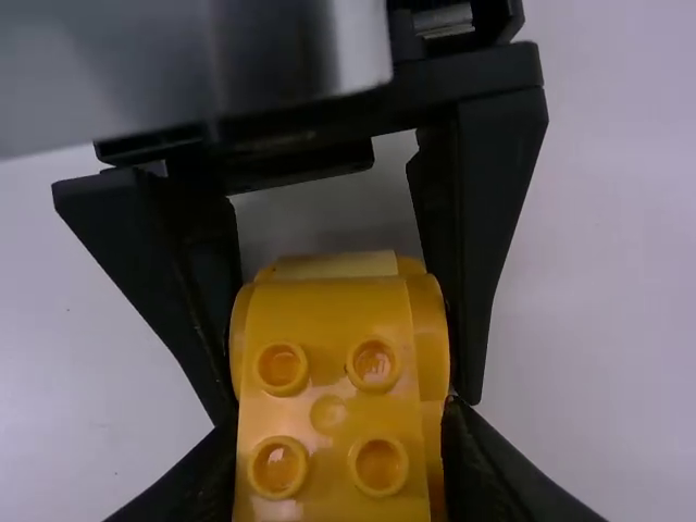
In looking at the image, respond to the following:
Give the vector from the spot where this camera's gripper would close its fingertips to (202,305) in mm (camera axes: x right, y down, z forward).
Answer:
(-34, -26, 3)

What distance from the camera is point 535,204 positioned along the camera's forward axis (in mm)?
157

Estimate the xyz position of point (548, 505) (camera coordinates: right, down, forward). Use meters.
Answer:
(0.025, 0.031, 0.054)

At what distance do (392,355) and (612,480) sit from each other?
90mm

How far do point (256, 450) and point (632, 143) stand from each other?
17.8 cm

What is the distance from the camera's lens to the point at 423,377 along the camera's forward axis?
8.0cm

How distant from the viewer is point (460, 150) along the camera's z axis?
3.32 inches

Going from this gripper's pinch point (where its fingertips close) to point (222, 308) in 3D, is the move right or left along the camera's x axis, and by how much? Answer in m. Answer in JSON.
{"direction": "left", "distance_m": 0.033}

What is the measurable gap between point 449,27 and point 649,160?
12.1 cm

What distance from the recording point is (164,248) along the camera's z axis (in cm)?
8.8

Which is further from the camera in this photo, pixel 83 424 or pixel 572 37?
pixel 572 37

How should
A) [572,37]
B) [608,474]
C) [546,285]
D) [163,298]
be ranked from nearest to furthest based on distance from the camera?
[163,298] < [608,474] < [546,285] < [572,37]

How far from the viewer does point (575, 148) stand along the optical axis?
0.167 meters

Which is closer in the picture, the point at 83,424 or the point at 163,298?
the point at 163,298

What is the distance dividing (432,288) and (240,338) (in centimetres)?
4.1

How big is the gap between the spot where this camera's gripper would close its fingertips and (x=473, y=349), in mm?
35

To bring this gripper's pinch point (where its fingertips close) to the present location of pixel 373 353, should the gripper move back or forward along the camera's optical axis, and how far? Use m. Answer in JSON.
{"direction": "back", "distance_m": 0.017}

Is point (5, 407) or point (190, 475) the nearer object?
point (190, 475)

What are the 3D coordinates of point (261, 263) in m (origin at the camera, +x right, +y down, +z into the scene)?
(-0.031, -0.001, 0.153)

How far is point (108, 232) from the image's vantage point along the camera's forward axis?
0.084 meters

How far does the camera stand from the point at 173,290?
92 mm

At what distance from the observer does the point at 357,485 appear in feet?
0.229

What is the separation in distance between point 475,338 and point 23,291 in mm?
158

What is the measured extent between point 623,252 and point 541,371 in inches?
2.13

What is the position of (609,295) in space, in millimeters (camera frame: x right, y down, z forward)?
(87, 10, 141)

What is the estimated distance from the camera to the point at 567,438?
123 millimetres

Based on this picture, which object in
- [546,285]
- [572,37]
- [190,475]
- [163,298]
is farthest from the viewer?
[572,37]
